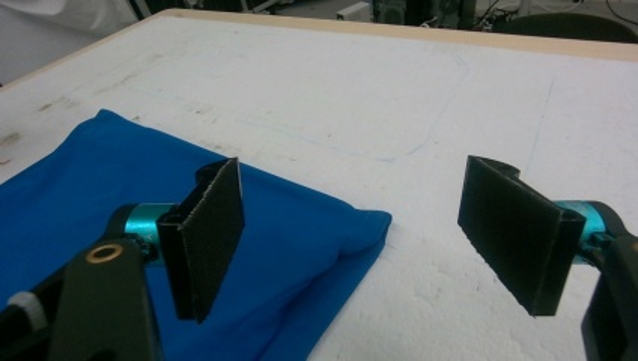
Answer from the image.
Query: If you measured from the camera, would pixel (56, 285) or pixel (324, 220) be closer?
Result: pixel (56, 285)
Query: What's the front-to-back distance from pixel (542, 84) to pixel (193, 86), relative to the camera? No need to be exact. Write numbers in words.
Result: eleven centimetres
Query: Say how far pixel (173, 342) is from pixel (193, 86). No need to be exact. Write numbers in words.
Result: thirty centimetres
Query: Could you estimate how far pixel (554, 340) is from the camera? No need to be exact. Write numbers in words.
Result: fifteen centimetres
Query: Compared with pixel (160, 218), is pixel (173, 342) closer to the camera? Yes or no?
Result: no
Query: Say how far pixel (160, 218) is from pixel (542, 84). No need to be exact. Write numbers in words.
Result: thirty-two centimetres
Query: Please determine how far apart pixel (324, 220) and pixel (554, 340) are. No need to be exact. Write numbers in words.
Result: thirteen centimetres
